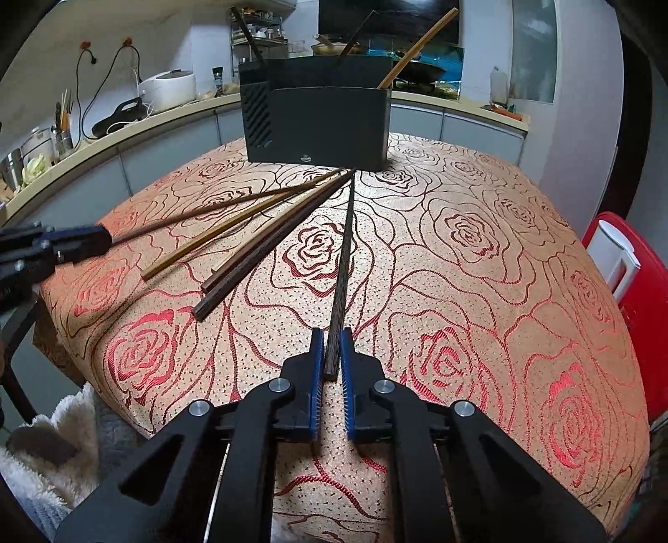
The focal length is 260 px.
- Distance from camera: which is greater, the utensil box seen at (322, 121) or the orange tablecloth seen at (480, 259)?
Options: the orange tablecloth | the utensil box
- the utensil box
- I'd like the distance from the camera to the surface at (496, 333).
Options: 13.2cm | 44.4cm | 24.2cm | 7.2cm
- 13.2cm
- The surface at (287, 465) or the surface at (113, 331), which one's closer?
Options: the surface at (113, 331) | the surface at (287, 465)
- the surface at (287, 465)
